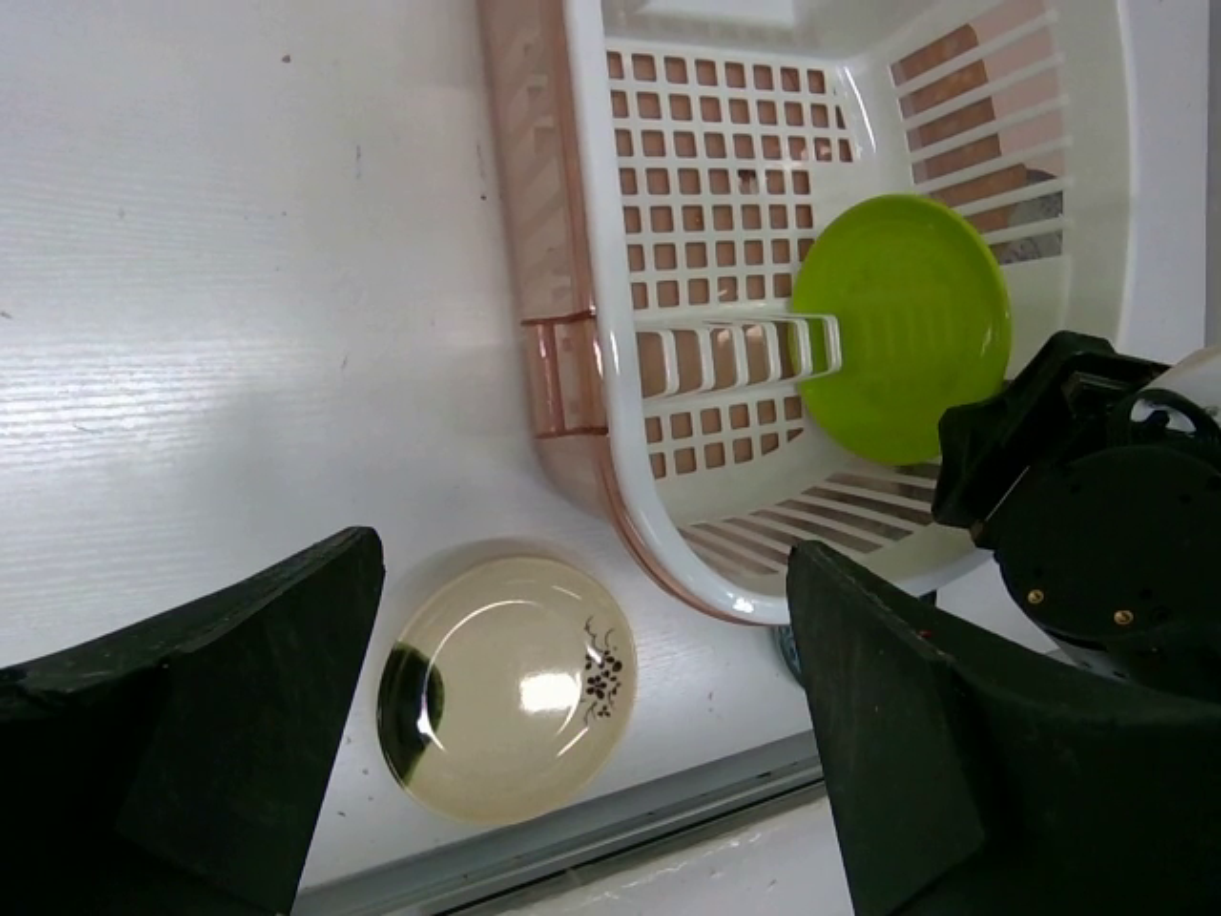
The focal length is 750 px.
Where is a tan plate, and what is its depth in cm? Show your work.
Pixel: (502, 687)
Edge pixels: (433, 808), (582, 573)
Span in pixels = sqrt((582 - 433)**2 + (808 - 573)**2) = 278 px
Physical span ~ 15.1 cm
Distance = focal length * physical span / span in pixels = 750 * 15.1 / 278 = 40.7 cm
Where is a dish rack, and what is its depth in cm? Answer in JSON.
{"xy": [592, 287], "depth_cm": 26.6}
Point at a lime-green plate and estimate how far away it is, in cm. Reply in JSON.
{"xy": [901, 325], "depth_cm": 42.5}
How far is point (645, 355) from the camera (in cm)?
40.2
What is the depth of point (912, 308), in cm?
41.7
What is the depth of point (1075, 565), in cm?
20.2
